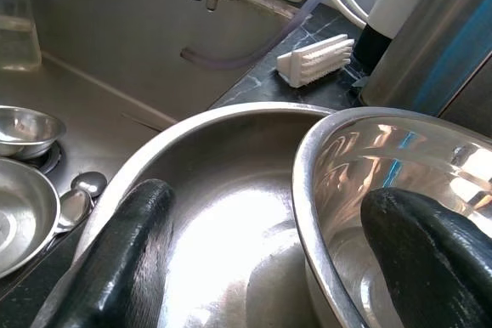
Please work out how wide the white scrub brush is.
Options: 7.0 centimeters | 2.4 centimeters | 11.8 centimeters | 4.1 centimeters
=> 2.4 centimeters
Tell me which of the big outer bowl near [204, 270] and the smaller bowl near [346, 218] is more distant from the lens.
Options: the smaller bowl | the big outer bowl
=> the smaller bowl
